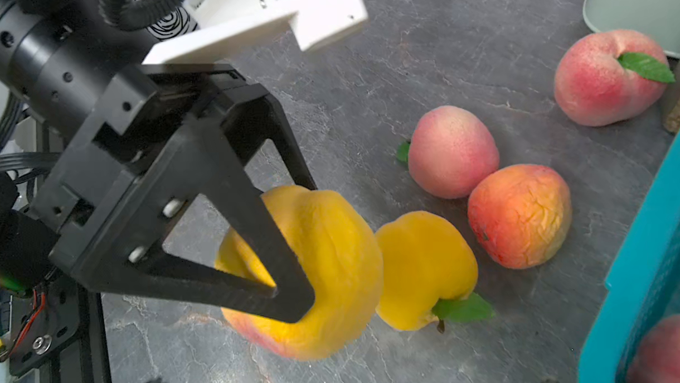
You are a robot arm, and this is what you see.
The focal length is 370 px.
**Question:** alignment move for the leaf near [653, 70]?
**Answer:** Right by 9.0 inches / up by 0.4 inches.

**Question:** If I'm looking through this camera, how far away is the orange peach near [519, 202]?
**Answer:** ~10.0 inches.

**Question:** is the orange peach near [519, 202] on the gripper's right side
(Y/N)
**Answer:** Y.

**Question:** how far do I still have to push forward to be even with the pink peach near [601, 93]
**Answer:** ~8.7 inches.

**Question:** Would moving the gripper 14 inches in its pointing direction leave it still before the leaf near [653, 70]? (Y/N)
**Answer:** N.

**Question:** The pink peach near [601, 93], left or right of the fingertips, and how much?
**Answer:** Right by 7.8 inches.

